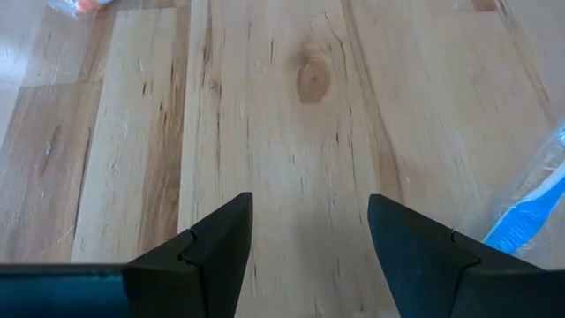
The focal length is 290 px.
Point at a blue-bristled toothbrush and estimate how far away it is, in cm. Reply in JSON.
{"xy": [516, 228], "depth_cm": 10.6}
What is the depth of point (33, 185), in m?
0.13
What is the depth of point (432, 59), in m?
0.15
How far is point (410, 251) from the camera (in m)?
0.08
